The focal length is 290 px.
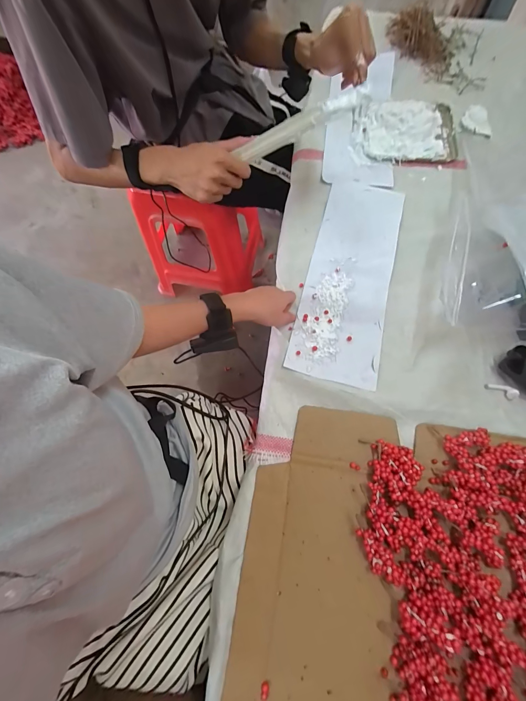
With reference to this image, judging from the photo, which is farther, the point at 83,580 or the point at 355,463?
the point at 355,463

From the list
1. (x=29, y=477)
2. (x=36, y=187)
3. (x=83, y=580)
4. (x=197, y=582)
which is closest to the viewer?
(x=29, y=477)

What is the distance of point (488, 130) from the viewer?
0.631 m

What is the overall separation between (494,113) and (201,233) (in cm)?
102.2

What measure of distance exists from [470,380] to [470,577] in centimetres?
25.7

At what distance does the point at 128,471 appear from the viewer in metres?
0.211

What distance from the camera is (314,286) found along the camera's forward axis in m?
0.523

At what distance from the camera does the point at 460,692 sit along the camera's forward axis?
32.6 cm

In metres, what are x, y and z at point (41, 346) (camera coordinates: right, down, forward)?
(-0.132, -0.002, 0.176)

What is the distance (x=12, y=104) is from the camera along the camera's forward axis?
1656mm

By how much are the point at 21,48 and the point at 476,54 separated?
3.227 ft

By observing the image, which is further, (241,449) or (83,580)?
(241,449)

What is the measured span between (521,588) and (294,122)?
0.661 meters

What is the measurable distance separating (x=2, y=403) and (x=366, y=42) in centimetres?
60.2

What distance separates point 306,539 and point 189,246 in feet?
4.279

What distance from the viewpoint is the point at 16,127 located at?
169.7cm

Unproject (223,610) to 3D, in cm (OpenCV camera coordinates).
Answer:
(-4.7, 31.5, 35.5)

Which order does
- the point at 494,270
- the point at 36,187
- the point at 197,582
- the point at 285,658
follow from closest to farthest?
the point at 285,658, the point at 197,582, the point at 494,270, the point at 36,187

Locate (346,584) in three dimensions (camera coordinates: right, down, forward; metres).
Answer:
(0.103, 0.289, 0.363)

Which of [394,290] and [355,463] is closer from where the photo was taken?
[355,463]

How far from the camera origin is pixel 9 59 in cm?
163.1

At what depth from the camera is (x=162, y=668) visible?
14.14 inches

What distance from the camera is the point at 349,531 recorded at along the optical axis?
0.382 m
